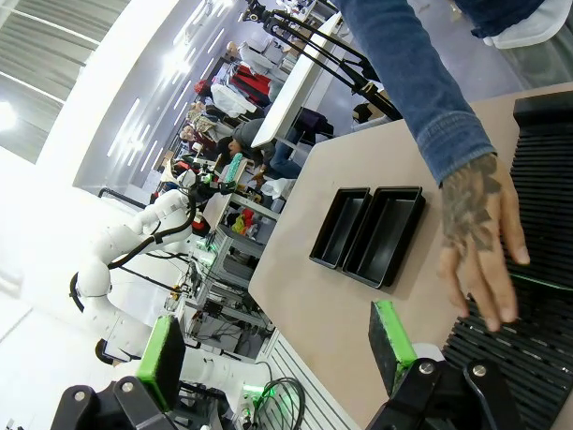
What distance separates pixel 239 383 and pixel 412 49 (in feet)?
3.322

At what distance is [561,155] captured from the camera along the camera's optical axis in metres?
0.315

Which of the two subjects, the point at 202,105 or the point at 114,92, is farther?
the point at 202,105

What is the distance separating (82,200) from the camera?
3.728 m

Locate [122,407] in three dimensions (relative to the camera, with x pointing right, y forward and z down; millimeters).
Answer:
(-48, 79, 55)

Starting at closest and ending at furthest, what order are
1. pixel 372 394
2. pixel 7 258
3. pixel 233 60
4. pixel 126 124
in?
pixel 372 394
pixel 7 258
pixel 126 124
pixel 233 60

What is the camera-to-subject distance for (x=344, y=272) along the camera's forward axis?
648 mm

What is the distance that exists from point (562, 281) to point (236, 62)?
645.4 cm

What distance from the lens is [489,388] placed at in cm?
7.7

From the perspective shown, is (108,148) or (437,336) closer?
(437,336)

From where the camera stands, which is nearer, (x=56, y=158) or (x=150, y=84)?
(x=56, y=158)

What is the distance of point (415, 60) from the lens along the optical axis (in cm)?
34.4

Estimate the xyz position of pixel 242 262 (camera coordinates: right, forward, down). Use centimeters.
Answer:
(-41.5, 312.2, 44.3)

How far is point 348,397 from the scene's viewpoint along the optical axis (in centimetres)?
50.5

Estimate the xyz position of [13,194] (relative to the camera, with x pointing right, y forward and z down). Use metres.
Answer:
(-3.495, 3.340, -0.301)

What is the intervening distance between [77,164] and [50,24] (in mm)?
1959

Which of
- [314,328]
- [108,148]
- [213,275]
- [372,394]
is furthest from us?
[108,148]

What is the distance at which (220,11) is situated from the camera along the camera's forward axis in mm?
5101

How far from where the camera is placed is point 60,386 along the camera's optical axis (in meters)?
2.578

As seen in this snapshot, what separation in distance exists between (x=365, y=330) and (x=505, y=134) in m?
0.402

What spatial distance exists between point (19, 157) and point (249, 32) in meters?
4.467

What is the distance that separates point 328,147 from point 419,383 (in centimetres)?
106.5

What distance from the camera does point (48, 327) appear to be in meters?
3.291
